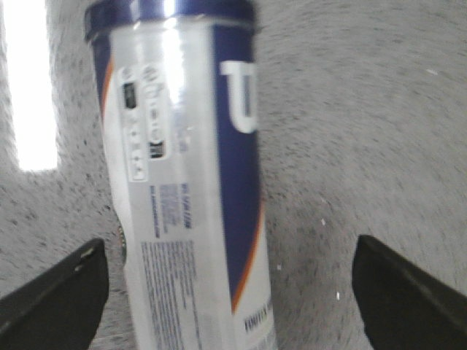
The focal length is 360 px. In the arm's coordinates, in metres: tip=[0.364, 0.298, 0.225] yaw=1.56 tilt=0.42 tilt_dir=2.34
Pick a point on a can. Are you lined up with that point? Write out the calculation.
Can: pixel (174, 62)
Spot straight below the gripper: (235, 260)
Offset right in the image: about -0.019 m
Offset up in the image: about 0.063 m
Image right, in the arm's axes = (cos(yaw), sin(yaw)) = (cos(1.56), sin(1.56)) = (0.011, 1.000)
Image up, in the arm's axes = (-sin(yaw), cos(yaw)) = (-1.000, 0.011)
Move = offset right * image right + offset up * image up = -0.019 * (0.011, 1.000) + 0.063 * (-1.000, 0.011) = (-0.063, -0.018) m
Goal = tip + move = (0.364, 0.298) + (-0.063, -0.018) = (0.301, 0.280) m
Distance to move = sqrt((-0.063)^2 + (-0.018)^2) = 0.066 m
Lined up (within 0.02 m)? 0.066 >= 0.02, so no
